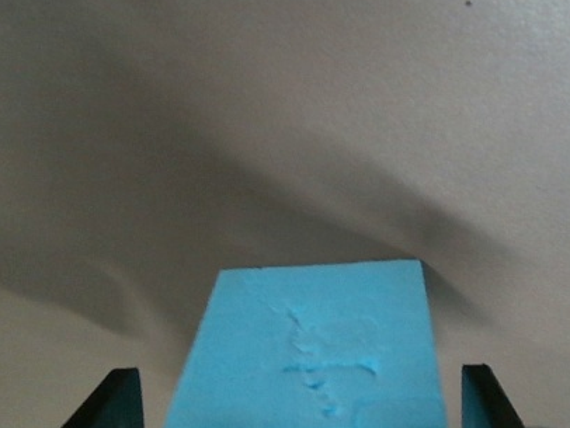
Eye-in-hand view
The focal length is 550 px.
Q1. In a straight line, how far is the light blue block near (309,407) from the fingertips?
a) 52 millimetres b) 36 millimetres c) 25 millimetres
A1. a

